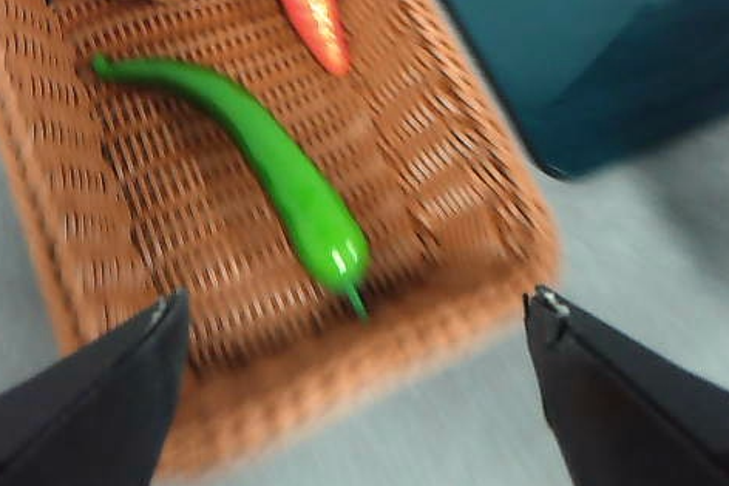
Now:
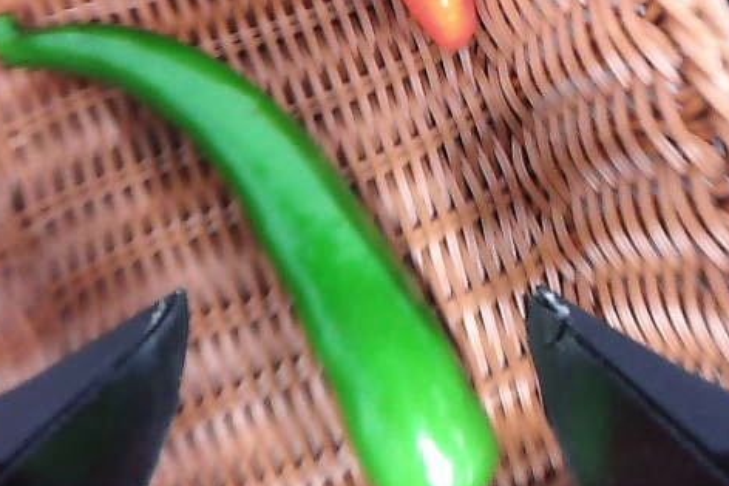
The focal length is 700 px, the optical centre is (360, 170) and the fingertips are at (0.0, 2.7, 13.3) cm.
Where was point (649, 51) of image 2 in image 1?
[424, 61]
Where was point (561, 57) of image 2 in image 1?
[389, 73]
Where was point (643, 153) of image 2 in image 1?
[429, 110]
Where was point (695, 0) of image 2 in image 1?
[439, 36]
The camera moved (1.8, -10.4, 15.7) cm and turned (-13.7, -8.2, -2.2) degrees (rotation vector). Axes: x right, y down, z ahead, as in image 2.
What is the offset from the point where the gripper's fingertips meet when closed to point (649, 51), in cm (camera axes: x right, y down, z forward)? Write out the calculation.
Same point in image 1: (424, 61)
Lens distortion: small
With the camera's turn undone = (424, 61) rotated by (13.7, 8.2, 2.2) degrees = (544, -121)
Disparity in y = -121 − 51 = -172 px
Pixels from centre = -121 − 170 = -291 px
Depth = (focal length × move down − pixels from centre × move ahead) / disparity = (700 × (-10.4) − (-291) × 15.7) / (-172) = (-7280 − (-4568.7)) / (-172) = -2711.3 / (-172) = 15.8 cm
Right of the camera = (x − centre x) × depth / focal length = (649 − 360) × 15.8 / 700 = 6.5 cm
Down from the camera = (y − centre y) × depth / focal length = (51 − 170) × 15.8 / 700 = -2.7 cm
From the fingertips = (right, down, depth) − fingertips = (6.5, -2.7, 15.8) − (0.0, 2.7, 13.3) = (6.5, -5.4, 2.5) cm
Between the fingers? no
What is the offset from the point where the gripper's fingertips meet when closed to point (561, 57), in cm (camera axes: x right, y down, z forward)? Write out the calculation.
Same point in image 1: (389, 73)
Lens distortion: small
With the camera's turn undone = (389, 73) rotated by (13.7, 8.2, 2.2) degrees = (504, -107)
Disparity in y = -107 − 57 = -164 px
Pixels from centre = -107 − 170 = -277 px
Depth = (focal length × move down − pixels from centre × move ahead) / disparity = (700 × (-10.4) − (-277) × 15.7) / (-164) = (-7280 − (-4348.9)) / (-164) = -2931.1 / (-164) = 17.9 cm
Right of the camera = (x − centre x) × depth / focal length = (561 − 360) × 17.9 / 700 = 5.1 cm
Down from the camera = (y − centre y) × depth / focal length = (57 − 170) × 17.9 / 700 = -2.9 cm
From the fingertips = (right, down, depth) − fingertips = (5.1, -2.9, 17.9) − (0.0, 2.7, 13.3) = (5.1, -5.6, 4.6) cm
Between the fingers? no
